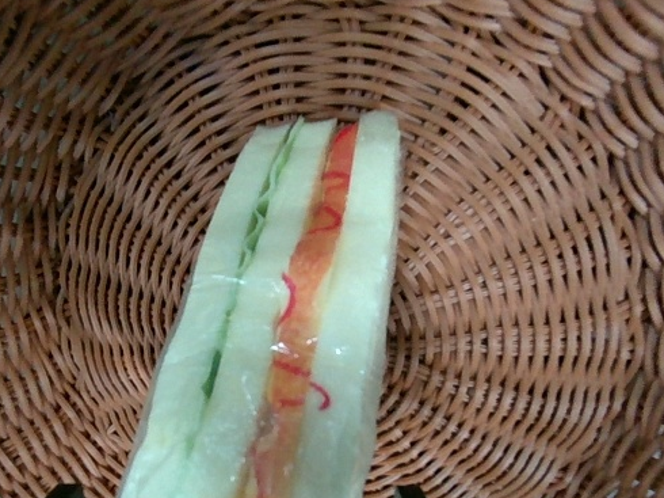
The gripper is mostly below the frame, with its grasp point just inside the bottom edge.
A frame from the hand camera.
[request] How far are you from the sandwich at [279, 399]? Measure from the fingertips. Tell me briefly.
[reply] The sandwich at [279, 399] sits 59 millimetres from the gripper's fingertips.
